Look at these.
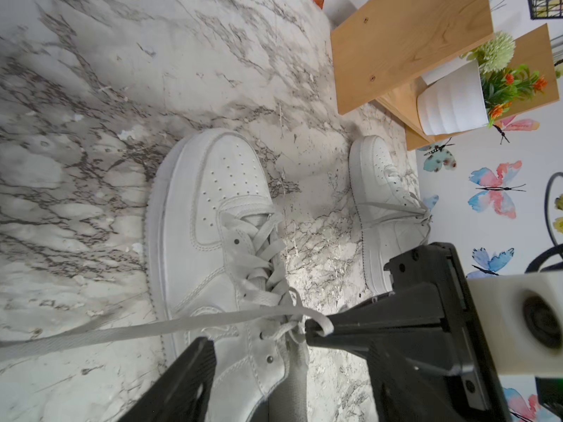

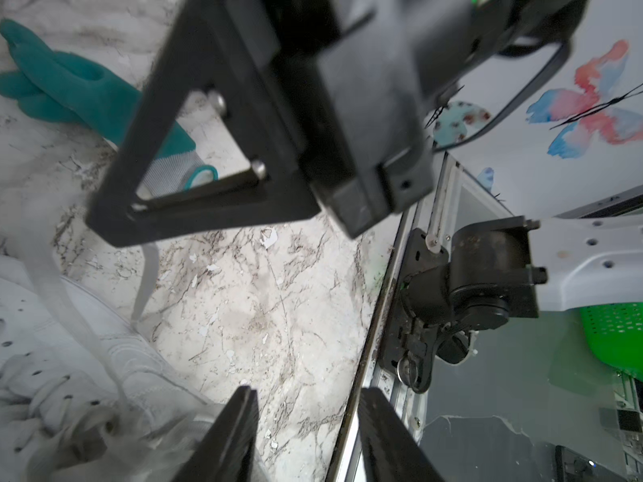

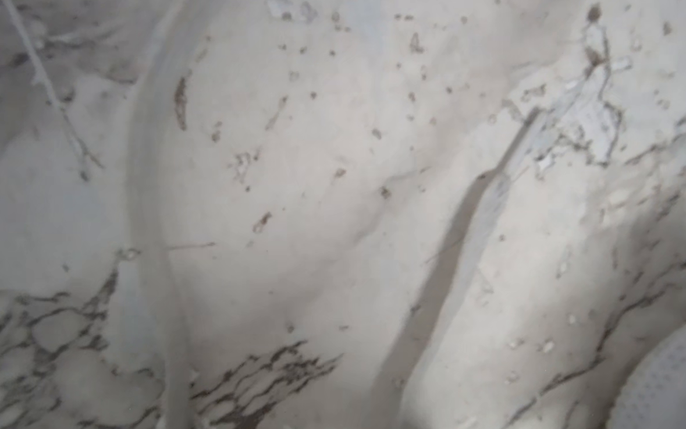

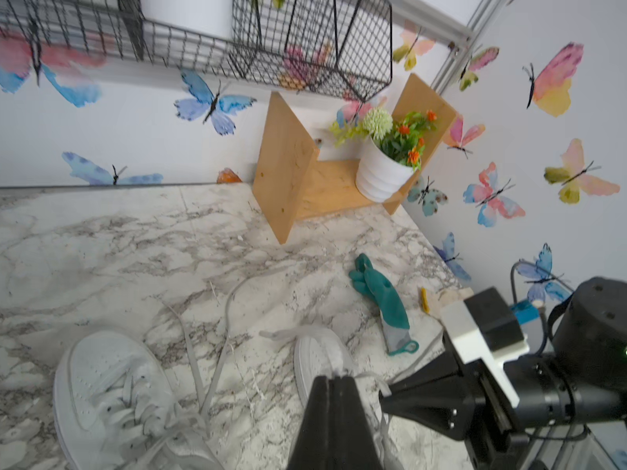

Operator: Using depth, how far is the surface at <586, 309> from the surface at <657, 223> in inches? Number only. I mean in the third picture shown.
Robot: 1.1
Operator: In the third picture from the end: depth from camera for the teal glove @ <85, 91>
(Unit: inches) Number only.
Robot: 8.8
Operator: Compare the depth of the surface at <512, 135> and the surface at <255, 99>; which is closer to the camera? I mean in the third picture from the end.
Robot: surface at <255, 99>
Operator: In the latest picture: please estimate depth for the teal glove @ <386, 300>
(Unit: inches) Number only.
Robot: 20.4
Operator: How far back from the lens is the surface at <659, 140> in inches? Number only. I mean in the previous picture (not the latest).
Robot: 4.2
